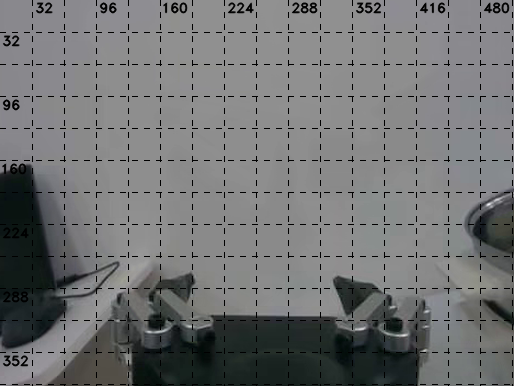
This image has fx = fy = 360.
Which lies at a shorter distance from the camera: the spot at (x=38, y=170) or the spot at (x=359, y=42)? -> the spot at (x=359, y=42)
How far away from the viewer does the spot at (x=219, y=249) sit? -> 72 cm
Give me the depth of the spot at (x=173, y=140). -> 69 cm
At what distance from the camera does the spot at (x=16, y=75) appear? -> 70 cm
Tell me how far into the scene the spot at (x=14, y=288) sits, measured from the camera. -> 72 cm
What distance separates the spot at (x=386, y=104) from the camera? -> 63 cm
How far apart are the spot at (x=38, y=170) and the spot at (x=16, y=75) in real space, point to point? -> 19 cm
